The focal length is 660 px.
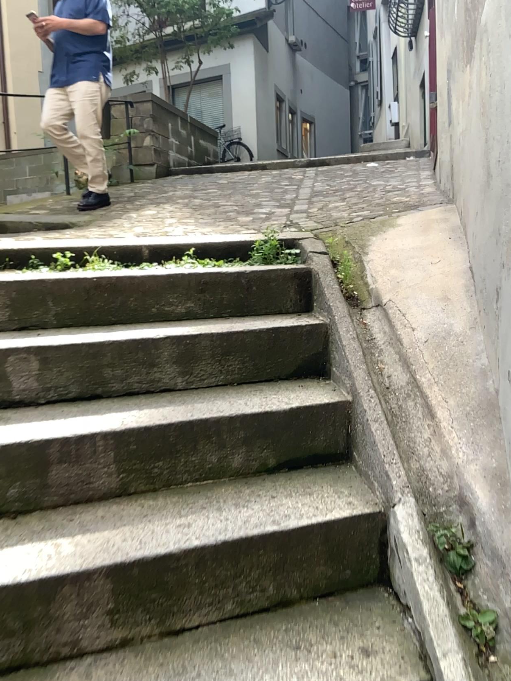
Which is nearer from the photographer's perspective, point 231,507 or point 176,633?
point 176,633

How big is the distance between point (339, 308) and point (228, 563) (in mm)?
983

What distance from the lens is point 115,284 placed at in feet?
7.29

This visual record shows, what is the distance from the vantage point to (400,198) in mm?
3445

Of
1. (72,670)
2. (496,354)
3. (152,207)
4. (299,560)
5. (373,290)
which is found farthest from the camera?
(152,207)

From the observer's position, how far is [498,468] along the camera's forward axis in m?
1.46

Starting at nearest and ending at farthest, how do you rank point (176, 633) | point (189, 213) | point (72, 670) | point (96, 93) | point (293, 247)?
point (72, 670)
point (176, 633)
point (293, 247)
point (189, 213)
point (96, 93)

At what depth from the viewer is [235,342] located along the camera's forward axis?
2.07 m

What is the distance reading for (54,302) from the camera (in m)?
2.17

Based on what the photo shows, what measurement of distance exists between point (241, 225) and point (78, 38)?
2.03 meters

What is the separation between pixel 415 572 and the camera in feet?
4.49

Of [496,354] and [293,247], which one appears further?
[293,247]

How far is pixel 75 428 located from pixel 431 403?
36.0 inches

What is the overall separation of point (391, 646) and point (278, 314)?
1.28 metres

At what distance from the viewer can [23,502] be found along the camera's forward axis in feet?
5.12

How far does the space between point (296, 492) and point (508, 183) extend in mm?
864

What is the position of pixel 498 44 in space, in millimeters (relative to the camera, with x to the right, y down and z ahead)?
(475, -577, 1278)

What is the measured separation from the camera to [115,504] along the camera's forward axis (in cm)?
158

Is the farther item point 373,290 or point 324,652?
point 373,290

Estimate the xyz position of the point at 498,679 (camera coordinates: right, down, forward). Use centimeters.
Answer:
(44, 61, 120)

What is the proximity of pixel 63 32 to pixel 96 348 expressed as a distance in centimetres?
317

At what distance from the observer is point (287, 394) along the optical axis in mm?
1870

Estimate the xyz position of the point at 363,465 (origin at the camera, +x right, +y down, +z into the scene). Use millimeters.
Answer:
(281, 323, 1711)
